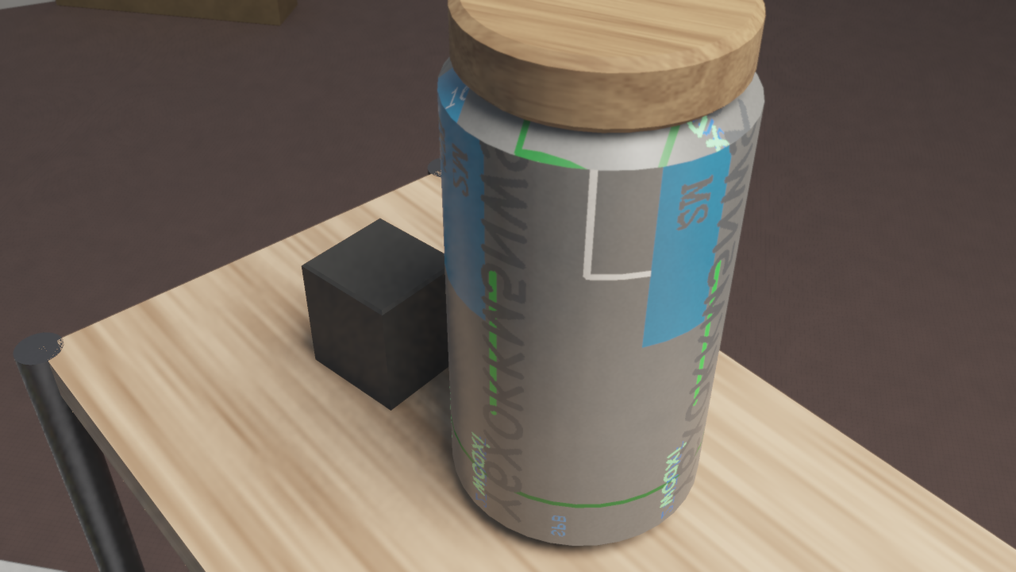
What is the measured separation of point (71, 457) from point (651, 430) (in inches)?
8.11

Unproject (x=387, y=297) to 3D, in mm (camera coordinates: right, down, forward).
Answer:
(-32, 3, 280)

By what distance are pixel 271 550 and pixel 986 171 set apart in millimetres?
2613

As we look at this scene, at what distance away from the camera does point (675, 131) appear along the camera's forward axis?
190 mm

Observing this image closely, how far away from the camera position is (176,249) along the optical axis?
2.281 meters

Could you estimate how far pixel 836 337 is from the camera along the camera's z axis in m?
2.069

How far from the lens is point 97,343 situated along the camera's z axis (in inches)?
12.66

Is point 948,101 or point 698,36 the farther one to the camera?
point 948,101

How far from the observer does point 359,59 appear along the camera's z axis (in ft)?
9.793

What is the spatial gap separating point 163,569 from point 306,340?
1.461 meters

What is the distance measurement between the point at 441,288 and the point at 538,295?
8.7 cm

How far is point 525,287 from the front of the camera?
20.9 cm

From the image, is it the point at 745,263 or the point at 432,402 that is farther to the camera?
the point at 745,263

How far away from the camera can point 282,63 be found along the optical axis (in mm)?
2963

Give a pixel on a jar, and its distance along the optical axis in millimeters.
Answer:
(590,249), 199 millimeters

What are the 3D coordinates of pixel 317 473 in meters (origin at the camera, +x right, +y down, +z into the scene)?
(-0.052, 0.051, 0.282)

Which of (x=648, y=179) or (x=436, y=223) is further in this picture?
(x=436, y=223)

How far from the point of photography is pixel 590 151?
0.188 metres
